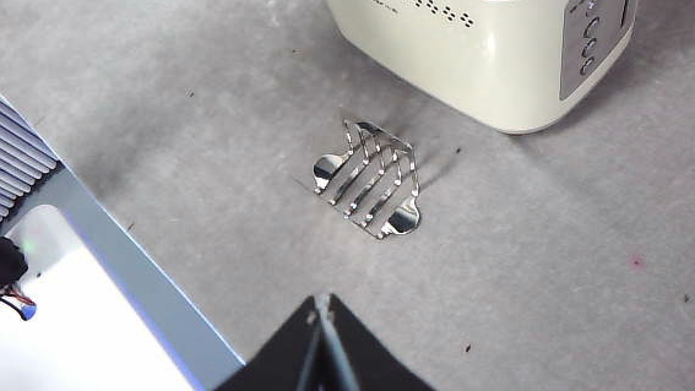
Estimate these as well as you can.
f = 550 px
Input: side-to-side offset of the grey button @ (595, 5) from fingertips
1. 17 centimeters to the left
2. 17 centimeters to the right
Output: 2.
Input: I need the distance between the fingertips and the toaster @ (501, 11).
1. 45 centimeters
2. 15 centimeters
3. 9 centimeters
4. 26 centimeters
Output: 4.
Input: if the hand moves 49 centimeters straight ahead, does it still fall short of the grey button @ (595, 5)
1. No
2. Yes
Output: 1.
Input: How far up or down in the gripper frame must the TCP shift to be aligned with the grey button @ (595, 5)?
1. 6 centimeters up
2. 6 centimeters down
Output: 1.
